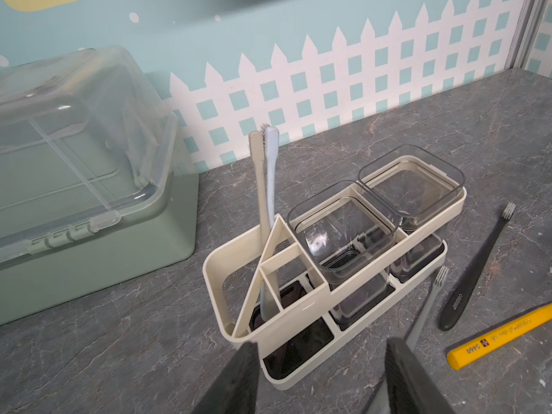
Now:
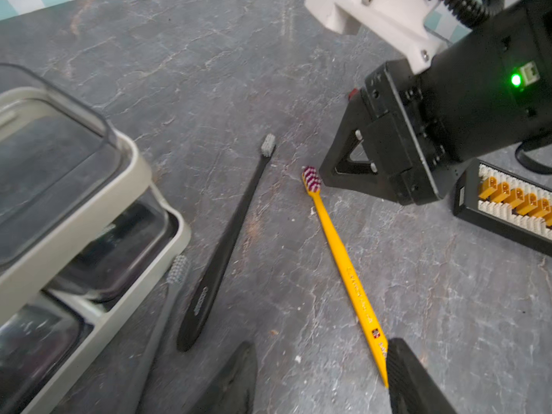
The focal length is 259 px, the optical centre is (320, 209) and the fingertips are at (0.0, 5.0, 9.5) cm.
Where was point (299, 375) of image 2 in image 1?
[543, 396]
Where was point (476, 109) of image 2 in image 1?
out of view
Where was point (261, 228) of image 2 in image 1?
[501, 269]
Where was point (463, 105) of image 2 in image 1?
out of view
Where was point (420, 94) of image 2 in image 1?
out of view
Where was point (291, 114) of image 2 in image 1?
[525, 192]
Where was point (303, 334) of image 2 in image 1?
[547, 365]
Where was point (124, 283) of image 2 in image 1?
[411, 271]
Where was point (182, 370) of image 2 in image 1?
[441, 343]
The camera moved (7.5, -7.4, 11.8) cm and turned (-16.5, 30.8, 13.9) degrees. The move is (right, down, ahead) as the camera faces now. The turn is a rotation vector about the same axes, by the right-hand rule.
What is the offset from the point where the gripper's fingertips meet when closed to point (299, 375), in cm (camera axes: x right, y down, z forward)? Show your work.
Same point in image 1: (543, 396)
Lens distortion: small
Without the rotation = (543, 396) rotated by (16.5, -30.8, -13.9) degrees = (372, 246)
Shift in y = 246 - 375 = -129 px
Pixels from centre = 246 - 209 = 37 px
Depth = (focal length × move down - pixels from centre × move ahead) / shift = (259 × (-7.4) - 37 × 11.8) / (-129) = (-1916.6 - 436.6) / (-129) = -2353.2 / (-129) = 18.2 cm
Right of the camera ≈ -1.5 cm
Down from the camera ≈ 10.9 cm
Offset = (right, down, depth) - fingertips = (-1.5, 10.9, 18.2) - (0.0, 5.0, 9.5) = (-1.5, 5.9, 8.7) cm
Would the fingertips close on that exact spot? no
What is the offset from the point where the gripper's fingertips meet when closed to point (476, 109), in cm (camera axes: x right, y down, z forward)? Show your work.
Same point in image 1: out of view, so can't triangulate
Depth by eye ≈ 12.8 cm
Right of the camera ≈ 7.7 cm
Down from the camera ≈ -4.7 cm
Offset = (right, down, depth) - fingertips = (7.7, -4.7, 12.8) - (0.0, 5.0, 9.5) = (7.7, -9.7, 3.3) cm
Would the fingertips close on that exact spot? no
